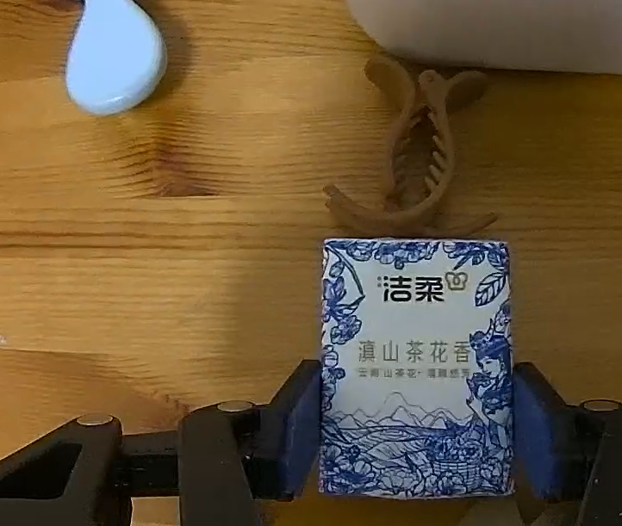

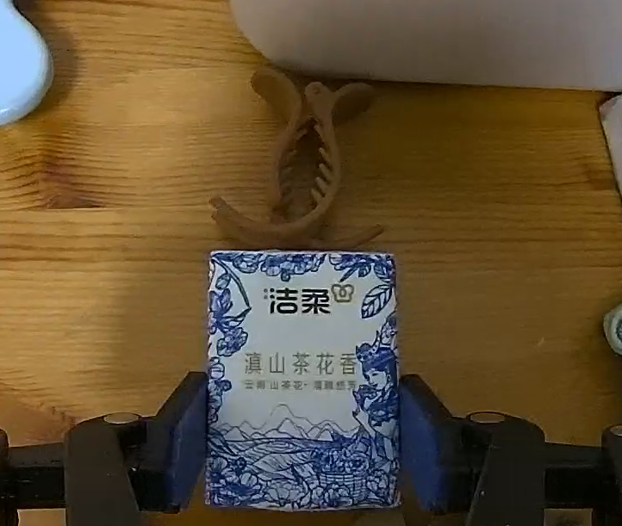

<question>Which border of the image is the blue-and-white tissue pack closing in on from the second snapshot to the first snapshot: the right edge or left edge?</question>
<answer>right edge</answer>
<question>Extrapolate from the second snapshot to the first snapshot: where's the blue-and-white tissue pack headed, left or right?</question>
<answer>right</answer>
